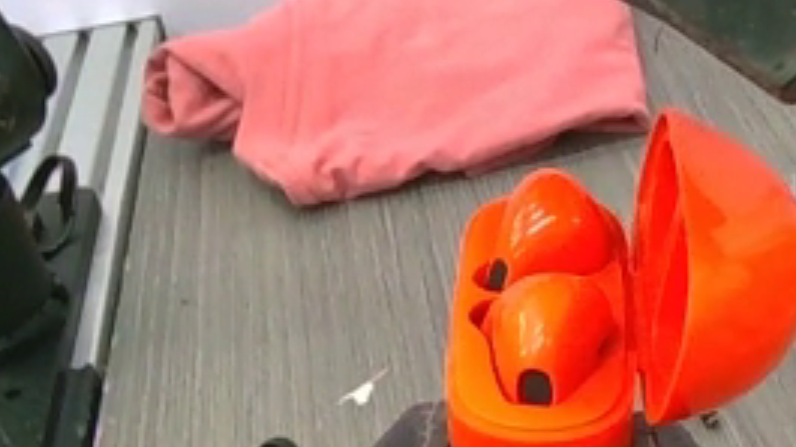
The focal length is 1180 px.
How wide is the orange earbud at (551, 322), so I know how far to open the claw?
1.3 cm
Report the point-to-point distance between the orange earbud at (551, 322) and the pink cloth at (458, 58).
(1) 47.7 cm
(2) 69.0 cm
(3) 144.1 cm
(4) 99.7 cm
(1) 47.7 cm
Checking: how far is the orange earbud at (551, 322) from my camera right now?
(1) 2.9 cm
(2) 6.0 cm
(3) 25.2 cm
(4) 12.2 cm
(4) 12.2 cm
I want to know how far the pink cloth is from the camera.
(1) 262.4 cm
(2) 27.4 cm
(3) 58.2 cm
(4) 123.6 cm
(3) 58.2 cm
